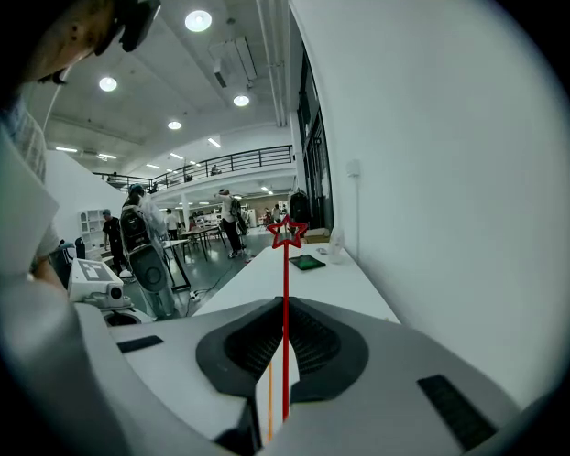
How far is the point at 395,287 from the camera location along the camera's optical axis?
425 mm

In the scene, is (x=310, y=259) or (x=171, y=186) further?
(x=171, y=186)

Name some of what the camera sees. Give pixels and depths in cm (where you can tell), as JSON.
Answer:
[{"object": "green screen", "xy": [306, 262], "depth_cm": 70.5}, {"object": "red star stick", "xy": [286, 268]}]

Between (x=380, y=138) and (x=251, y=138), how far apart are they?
18.271ft

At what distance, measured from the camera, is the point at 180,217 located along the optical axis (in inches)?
198.09

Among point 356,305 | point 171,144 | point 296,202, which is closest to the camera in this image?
point 356,305

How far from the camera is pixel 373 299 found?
371 mm

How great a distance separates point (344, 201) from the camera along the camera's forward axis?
2.996 ft

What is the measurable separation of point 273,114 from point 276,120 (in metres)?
0.272

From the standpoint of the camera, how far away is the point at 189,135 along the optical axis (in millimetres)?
4397

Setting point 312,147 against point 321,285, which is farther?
point 312,147

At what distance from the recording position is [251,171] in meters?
4.839

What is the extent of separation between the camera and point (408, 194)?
0.348m

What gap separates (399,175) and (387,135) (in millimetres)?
160

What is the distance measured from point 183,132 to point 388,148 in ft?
23.159

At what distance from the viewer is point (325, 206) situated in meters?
2.580

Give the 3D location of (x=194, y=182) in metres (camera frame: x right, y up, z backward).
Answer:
(-3.630, 1.836, -4.849)

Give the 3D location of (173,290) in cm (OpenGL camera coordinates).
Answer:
(-185.1, -103.6, -180.6)
